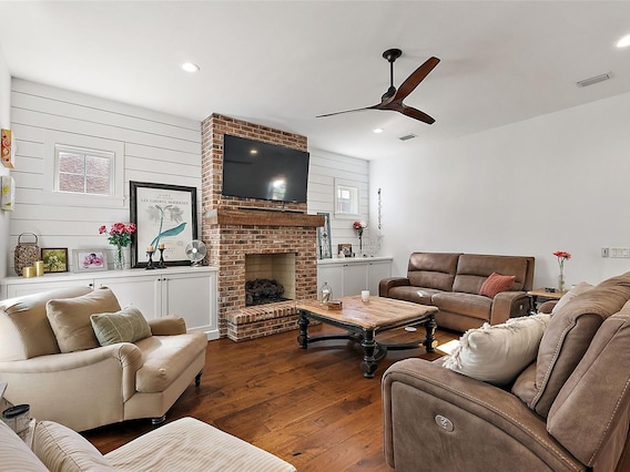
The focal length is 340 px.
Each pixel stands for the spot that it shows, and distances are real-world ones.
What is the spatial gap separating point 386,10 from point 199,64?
167cm

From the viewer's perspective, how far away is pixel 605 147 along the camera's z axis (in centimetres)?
375

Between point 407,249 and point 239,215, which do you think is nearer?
point 239,215

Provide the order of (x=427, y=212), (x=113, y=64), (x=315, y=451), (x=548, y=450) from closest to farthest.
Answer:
(x=548, y=450), (x=315, y=451), (x=113, y=64), (x=427, y=212)

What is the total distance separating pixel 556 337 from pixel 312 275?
3.82m

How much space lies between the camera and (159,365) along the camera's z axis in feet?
6.87

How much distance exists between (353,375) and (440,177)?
364cm

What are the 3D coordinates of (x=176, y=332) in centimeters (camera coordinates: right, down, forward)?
(-113, 79, 278)

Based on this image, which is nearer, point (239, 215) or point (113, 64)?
point (113, 64)

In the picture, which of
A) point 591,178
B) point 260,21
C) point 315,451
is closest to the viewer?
point 315,451

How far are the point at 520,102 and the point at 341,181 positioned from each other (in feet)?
9.72

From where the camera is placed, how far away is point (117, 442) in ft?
6.58

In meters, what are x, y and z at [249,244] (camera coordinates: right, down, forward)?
(-0.84, 0.11, 4.35)

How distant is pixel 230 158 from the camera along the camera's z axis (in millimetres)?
4238

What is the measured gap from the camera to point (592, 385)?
1.09 metres

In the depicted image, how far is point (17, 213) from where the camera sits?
3.26m

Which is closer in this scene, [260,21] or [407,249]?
[260,21]

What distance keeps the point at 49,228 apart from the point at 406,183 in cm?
500

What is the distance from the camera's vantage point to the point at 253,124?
445 centimetres

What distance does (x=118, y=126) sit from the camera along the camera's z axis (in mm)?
3787

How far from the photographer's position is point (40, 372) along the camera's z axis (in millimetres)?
1998

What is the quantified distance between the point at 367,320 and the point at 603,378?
2.00 m

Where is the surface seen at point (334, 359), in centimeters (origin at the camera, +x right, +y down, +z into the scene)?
(19, 121, 331)
